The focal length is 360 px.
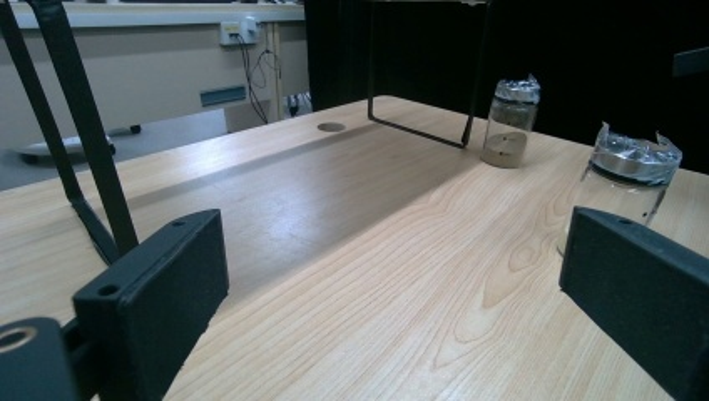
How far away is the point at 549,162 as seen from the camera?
599 mm

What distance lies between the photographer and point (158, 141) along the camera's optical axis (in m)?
2.234

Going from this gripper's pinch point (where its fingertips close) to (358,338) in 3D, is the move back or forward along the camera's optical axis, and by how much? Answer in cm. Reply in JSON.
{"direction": "forward", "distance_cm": 16.8}

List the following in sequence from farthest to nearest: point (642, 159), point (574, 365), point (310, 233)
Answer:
1. point (310, 233)
2. point (642, 159)
3. point (574, 365)

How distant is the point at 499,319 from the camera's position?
11.91 inches

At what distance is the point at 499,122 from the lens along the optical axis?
55.9cm

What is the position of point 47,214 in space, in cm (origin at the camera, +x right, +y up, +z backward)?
(-35.2, -1.5, -41.3)

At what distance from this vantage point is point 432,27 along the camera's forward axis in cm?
124.7

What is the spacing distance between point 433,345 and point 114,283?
0.259 meters

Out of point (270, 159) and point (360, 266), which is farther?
point (270, 159)

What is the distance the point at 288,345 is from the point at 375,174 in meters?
0.313

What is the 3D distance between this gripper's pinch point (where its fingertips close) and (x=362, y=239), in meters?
0.281

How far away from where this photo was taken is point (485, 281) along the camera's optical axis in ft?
1.124

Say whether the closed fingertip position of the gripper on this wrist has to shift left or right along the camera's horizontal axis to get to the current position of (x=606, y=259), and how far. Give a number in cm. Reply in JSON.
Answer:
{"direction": "right", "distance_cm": 4.8}

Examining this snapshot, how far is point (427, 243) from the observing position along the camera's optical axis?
393 mm

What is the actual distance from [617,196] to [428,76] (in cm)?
106.2

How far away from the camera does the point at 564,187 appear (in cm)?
51.9

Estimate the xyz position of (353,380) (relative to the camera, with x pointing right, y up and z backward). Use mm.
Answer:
(-1, -124, -251)

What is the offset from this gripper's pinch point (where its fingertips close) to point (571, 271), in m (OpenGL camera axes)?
(0.048, -0.011, 0.018)

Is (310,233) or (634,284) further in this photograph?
(310,233)

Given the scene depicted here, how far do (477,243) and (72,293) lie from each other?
1.276 feet

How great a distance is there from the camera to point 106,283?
0.060 metres

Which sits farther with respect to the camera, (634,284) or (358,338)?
(358,338)

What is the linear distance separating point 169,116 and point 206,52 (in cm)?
31.4

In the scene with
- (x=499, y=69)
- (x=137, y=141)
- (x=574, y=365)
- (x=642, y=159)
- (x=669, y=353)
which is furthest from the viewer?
(x=137, y=141)

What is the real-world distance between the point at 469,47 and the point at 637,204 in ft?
3.188

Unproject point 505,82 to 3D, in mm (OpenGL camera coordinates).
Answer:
(228, 180, -548)
